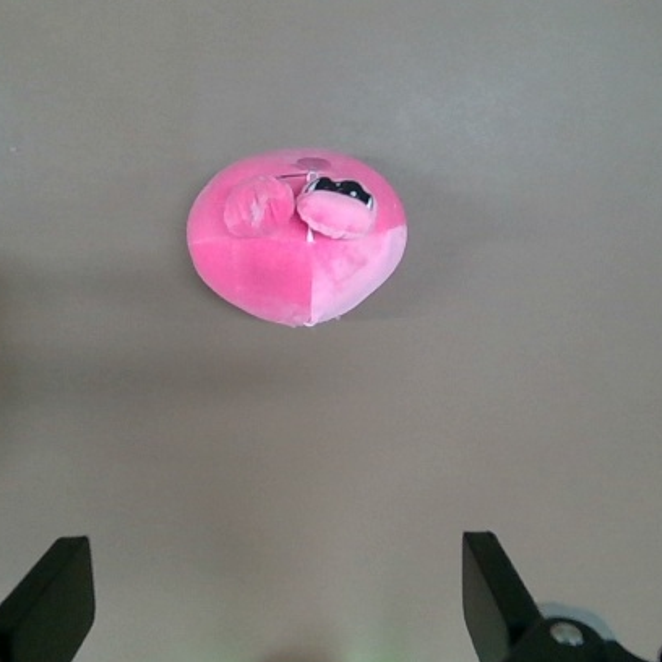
(1) Are my finger tips less than 60 cm off from the toy located at (296, 232)? Reply YES or NO.
Solution: YES.
